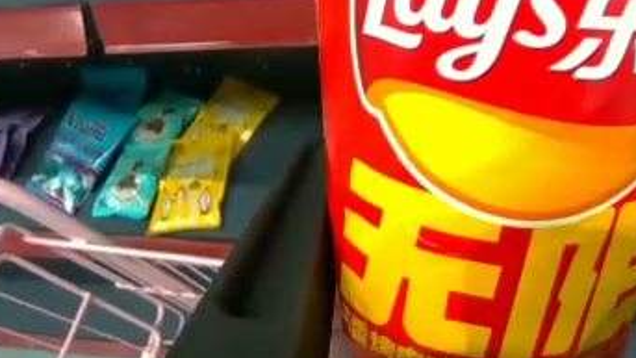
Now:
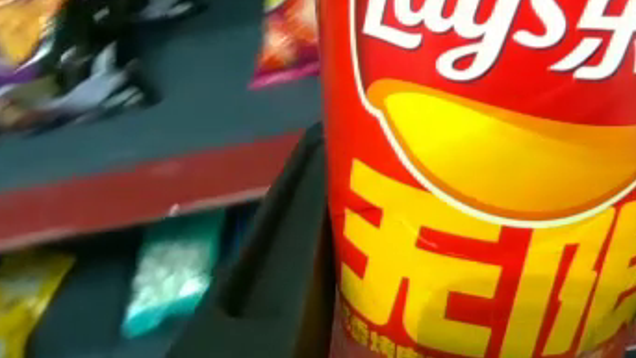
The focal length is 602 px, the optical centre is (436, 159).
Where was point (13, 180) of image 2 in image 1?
out of view
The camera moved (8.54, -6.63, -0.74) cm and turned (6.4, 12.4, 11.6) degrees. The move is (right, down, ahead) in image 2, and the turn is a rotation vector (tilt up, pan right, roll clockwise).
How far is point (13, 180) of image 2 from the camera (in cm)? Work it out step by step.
Match in image 1: out of view, so can't triangulate
Depth ≈ 42.8 cm
